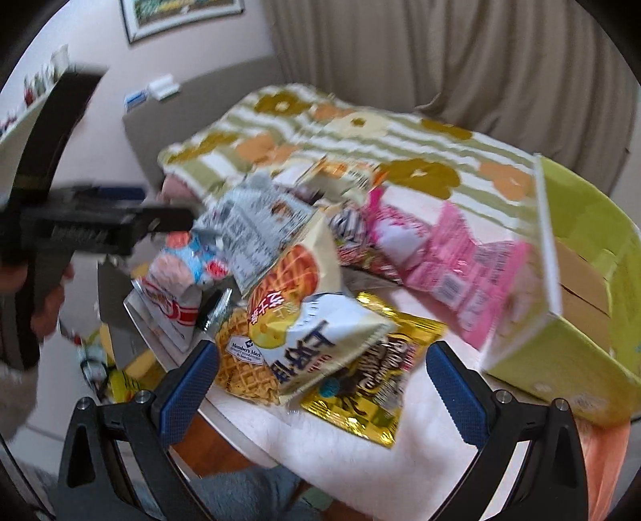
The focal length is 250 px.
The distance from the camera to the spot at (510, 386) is 17.2 centimetres.
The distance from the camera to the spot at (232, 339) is 22.6 centimetres.
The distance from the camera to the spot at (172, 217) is 13.7 centimetres.
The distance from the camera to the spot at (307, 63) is 120.1 centimetres.
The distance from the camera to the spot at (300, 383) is 17.8 centimetres.
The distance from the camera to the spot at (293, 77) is 130.8 centimetres.
